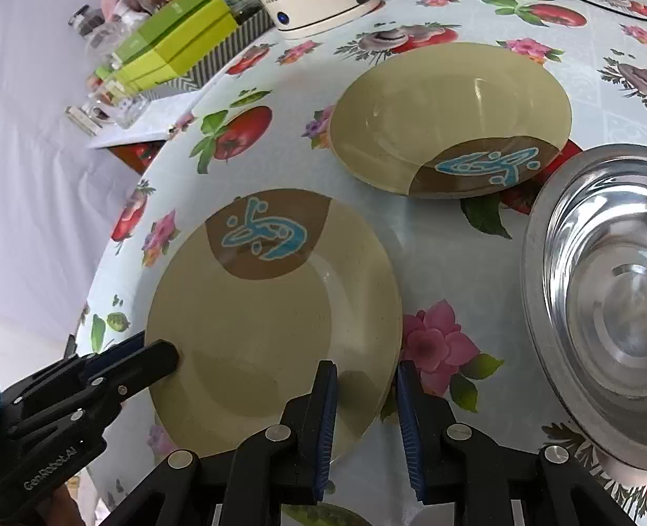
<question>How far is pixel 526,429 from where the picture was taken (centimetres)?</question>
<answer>9.7 cm</answer>
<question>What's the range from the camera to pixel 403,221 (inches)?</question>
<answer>6.4 in</answer>
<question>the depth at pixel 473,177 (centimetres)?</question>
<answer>13.6 cm</answer>
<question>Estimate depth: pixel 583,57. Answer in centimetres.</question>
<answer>15.6 cm</answer>
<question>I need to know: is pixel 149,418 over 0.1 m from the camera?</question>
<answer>yes</answer>
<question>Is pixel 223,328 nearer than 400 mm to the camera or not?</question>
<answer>yes</answer>
